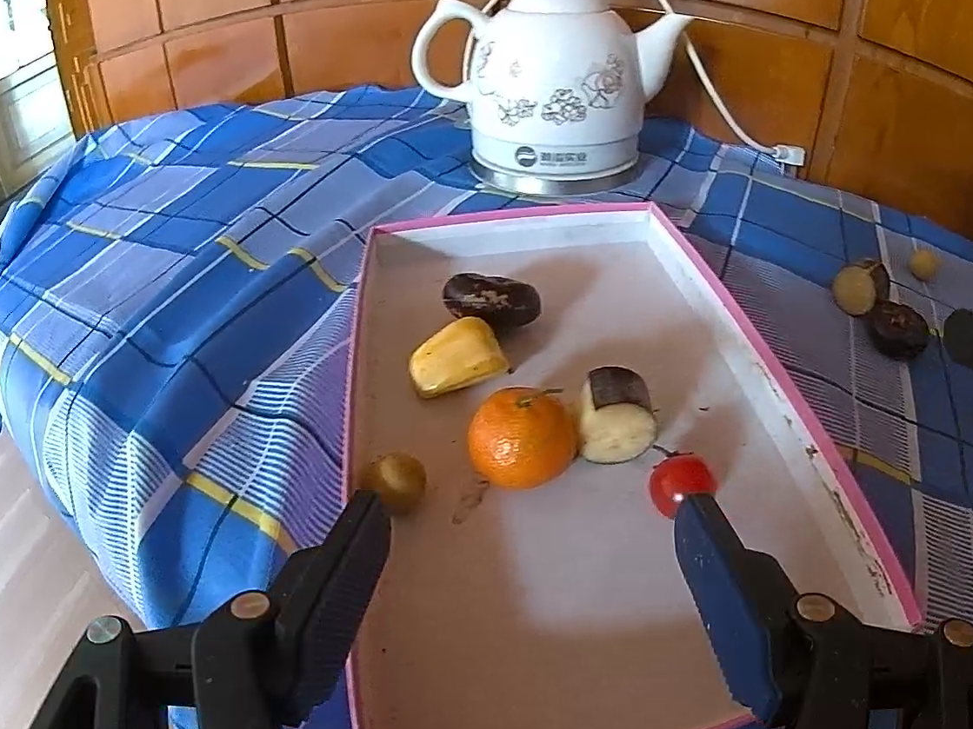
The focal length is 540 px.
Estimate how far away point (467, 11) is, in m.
0.374
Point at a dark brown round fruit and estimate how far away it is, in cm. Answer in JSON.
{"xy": [899, 329], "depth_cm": 27.6}
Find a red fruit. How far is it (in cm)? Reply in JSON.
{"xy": [682, 474], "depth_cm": 19.1}
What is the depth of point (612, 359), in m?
0.272
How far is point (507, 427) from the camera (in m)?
0.196
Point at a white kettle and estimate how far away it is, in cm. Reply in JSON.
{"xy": [561, 82], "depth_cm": 36.0}
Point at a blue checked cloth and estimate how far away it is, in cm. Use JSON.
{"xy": [160, 306], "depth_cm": 29.5}
